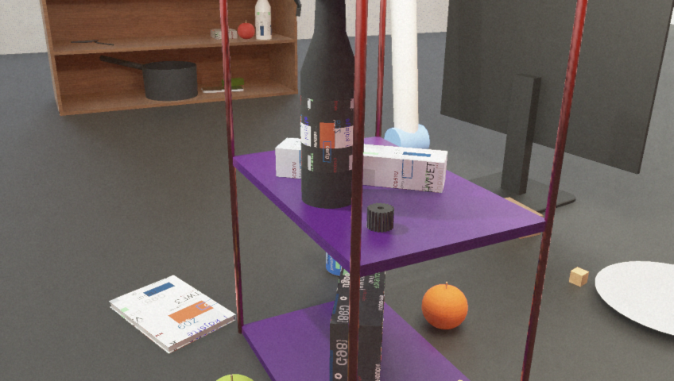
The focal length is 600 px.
**Can you tell if the gear located at <380, 217> is more than 0.3 metres away from the camera?**
yep

**What's the depth of the box located at <366, 328> in this frame? Roughly is fine.**
Maybe 0.7 metres.

**Of the two, the block located at <579, 276> and the monitor located at <528, 77>, which one is farther back?**
The monitor is farther.

